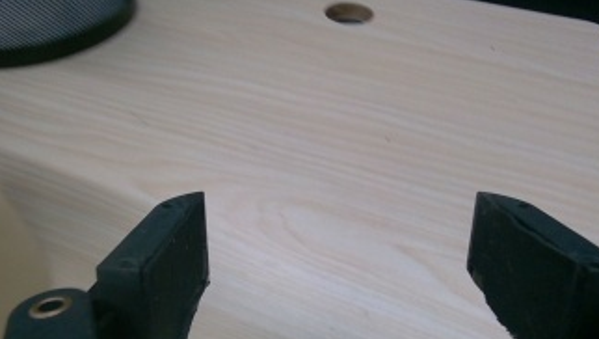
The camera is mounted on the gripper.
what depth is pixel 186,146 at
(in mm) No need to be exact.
275
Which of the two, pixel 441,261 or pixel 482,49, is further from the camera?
pixel 482,49
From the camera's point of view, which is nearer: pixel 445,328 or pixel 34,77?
pixel 445,328
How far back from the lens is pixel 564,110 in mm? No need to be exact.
315
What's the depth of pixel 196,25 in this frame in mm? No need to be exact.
390
